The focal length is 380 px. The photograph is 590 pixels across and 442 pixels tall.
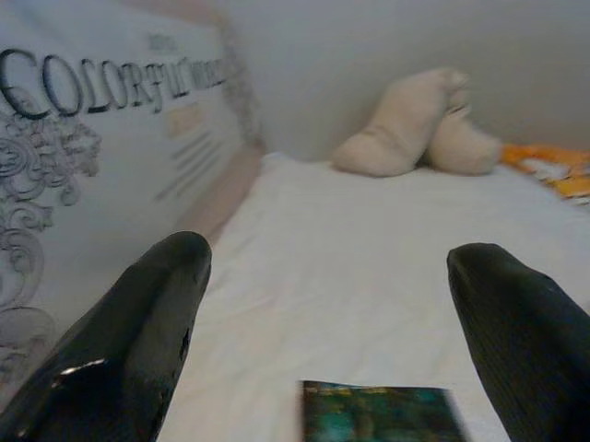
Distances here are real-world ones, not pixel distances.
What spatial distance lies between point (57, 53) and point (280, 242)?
0.423m

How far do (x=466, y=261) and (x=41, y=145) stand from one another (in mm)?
373

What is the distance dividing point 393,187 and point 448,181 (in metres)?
0.155

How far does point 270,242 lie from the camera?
26.66 inches

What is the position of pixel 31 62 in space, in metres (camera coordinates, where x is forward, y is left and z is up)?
(0.338, 0.240, 0.146)

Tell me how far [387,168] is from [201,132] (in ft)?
1.693

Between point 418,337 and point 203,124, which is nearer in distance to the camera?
point 418,337

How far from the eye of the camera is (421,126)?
1031 mm

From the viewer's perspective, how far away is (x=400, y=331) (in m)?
0.458

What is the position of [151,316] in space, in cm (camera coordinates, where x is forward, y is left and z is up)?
(6.6, 2.6, -1.6)

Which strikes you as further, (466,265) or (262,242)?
(262,242)

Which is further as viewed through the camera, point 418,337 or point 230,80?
point 230,80

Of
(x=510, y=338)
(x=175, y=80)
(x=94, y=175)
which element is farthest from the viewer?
(x=175, y=80)

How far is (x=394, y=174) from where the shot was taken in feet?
3.356

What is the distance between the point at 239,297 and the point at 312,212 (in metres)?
0.337

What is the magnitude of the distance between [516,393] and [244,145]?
3.359 ft

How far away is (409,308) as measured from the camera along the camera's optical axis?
19.78 inches

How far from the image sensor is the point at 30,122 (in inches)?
12.88

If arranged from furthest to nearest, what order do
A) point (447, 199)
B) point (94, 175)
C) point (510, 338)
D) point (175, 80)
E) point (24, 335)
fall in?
point (447, 199), point (175, 80), point (94, 175), point (24, 335), point (510, 338)

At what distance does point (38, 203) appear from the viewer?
325 mm

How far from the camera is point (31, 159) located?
1.062 feet

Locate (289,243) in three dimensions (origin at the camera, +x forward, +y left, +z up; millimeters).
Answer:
(679, 16, -36)

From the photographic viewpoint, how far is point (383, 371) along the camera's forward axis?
1.305 feet
